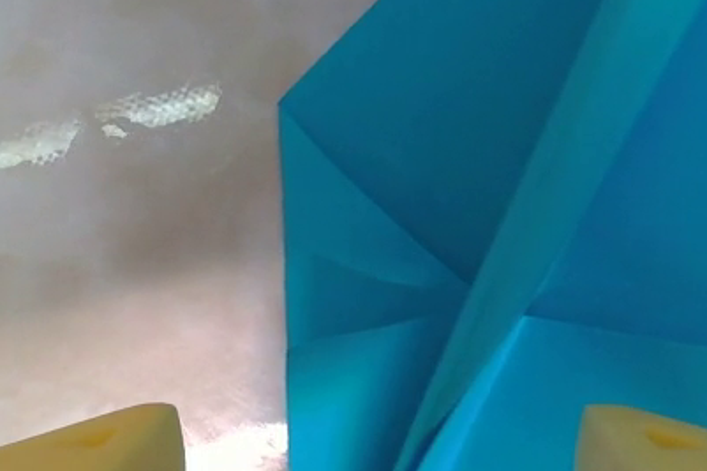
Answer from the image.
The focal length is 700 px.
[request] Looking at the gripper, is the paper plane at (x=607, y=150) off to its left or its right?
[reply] Right.
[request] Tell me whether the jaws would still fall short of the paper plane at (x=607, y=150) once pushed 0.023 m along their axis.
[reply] Yes.
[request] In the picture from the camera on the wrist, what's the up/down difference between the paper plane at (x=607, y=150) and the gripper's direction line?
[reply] 0.019 m up.
